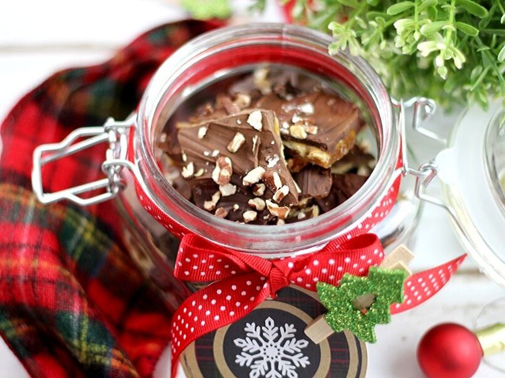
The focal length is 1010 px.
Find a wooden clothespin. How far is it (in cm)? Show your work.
Position in the image: (364, 300)
Edges: (311, 339), (409, 251)
Size in pixels = √((409 − 311)² + (339 − 251)²) = 132 px
Actual size ≈ 4.8 cm
Depth = focal length × actual size / size in pixels = 1010 × 4.8 / 132 = 36.7 cm
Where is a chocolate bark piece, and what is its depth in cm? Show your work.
Position in the image: (248, 150)
Edges: (178, 131), (283, 158)
Size in pixels = √((283 − 178)² + (158 − 131)²) = 108 px
Actual size ≈ 4.0 cm
Depth = focal length × actual size / size in pixels = 1010 × 4.0 / 108 = 37.4 cm
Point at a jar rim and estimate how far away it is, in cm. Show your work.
Position in the image: (251, 231)
Edges: (137, 120), (391, 178)
Size in pixels = √((391 − 137)² + (178 − 120)²) = 261 px
Actual size ≈ 9.5 cm
Depth = focal length × actual size / size in pixels = 1010 × 9.5 / 261 = 36.8 cm
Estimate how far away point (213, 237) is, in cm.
36.2
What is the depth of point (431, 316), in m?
0.43
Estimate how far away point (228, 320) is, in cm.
36.1
